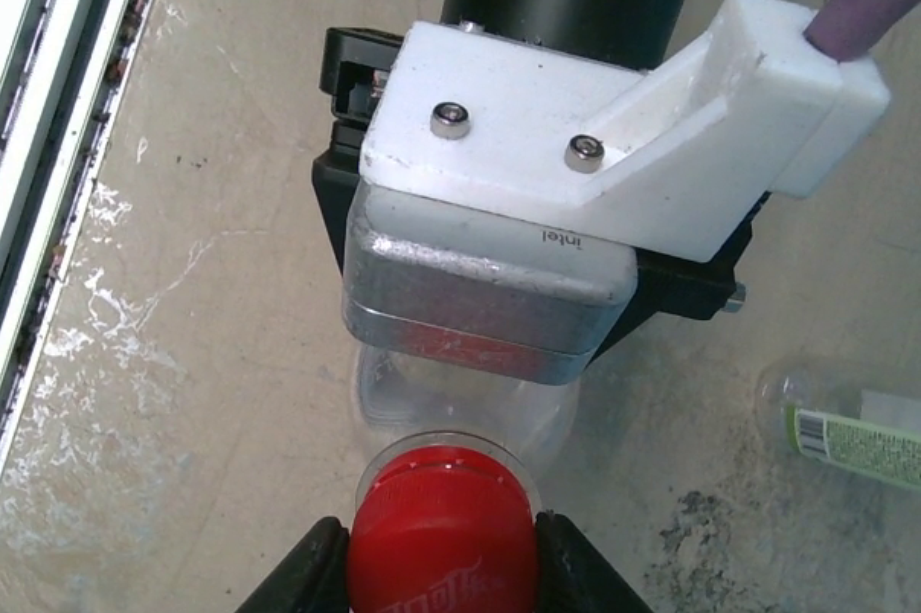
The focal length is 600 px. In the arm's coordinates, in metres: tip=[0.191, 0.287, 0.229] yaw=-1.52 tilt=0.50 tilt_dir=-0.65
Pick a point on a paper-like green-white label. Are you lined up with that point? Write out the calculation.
Paper-like green-white label: pixel (882, 452)
Where the gripper would land: (442, 544)
Gap right in the picture: about 0.290 m
Gap up in the picture: about -0.053 m, ignoring height (the point only appears above the landing spot because of the viewpoint)
Picture right, in the arm's axes = (cos(yaw), sin(yaw)) = (cos(-1.52), sin(-1.52)) = (0.051, -0.999)
Picture up, in the arm's axes = (-sin(yaw), cos(yaw)) = (0.999, 0.051)
Move = gap right * picture right + gap up * picture up = 0.290 * (0.051, -0.999) + (-0.053) * (0.999, 0.051) = (-0.038, -0.292) m
New position = tip + move = (0.191, 0.287) + (-0.038, -0.292) = (0.153, -0.005) m
Length of the move = sqrt((-0.038)^2 + (-0.292)^2) = 0.294 m
Lined up (within 0.02 m)? 0.294 >= 0.02, so no
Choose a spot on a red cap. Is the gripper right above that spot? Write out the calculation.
Red cap: pixel (441, 549)
Where the gripper would land: (442, 544)
Gap right in the picture: about -0.002 m
Gap up in the picture: about 0.002 m
Picture right, in the arm's axes = (cos(yaw), sin(yaw)) = (cos(-1.52), sin(-1.52)) = (0.051, -0.999)
Picture up, in the arm's axes = (-sin(yaw), cos(yaw)) = (0.999, 0.051)
Move = gap right * picture right + gap up * picture up = -0.002 * (0.051, -0.999) + 0.002 * (0.999, 0.051) = (0.002, 0.002) m
New position = tip + move = (0.191, 0.287) + (0.002, 0.002) = (0.193, 0.289) m
Length of the move = sqrt(0.002^2 + 0.002^2) = 0.003 m
Lined up (within 0.02 m)? 0.003 < 0.02, so yes
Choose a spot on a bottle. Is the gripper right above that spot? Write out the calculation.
Bottle: pixel (834, 412)
Where the gripper would land: (442, 544)
Gap right in the picture: about 0.295 m
Gap up in the picture: about -0.039 m, ignoring height (the point only appears above the landing spot because of the viewpoint)
Picture right, in the arm's axes = (cos(yaw), sin(yaw)) = (cos(-1.52), sin(-1.52)) = (0.051, -0.999)
Picture up, in the arm's axes = (-sin(yaw), cos(yaw)) = (0.999, 0.051)
Move = gap right * picture right + gap up * picture up = 0.295 * (0.051, -0.999) + (-0.039) * (0.999, 0.051) = (-0.024, -0.297) m
New position = tip + move = (0.191, 0.287) + (-0.024, -0.297) = (0.167, -0.010) m
Length of the move = sqrt((-0.024)^2 + (-0.297)^2) = 0.298 m
Lined up (within 0.02 m)? 0.298 >= 0.02, so no
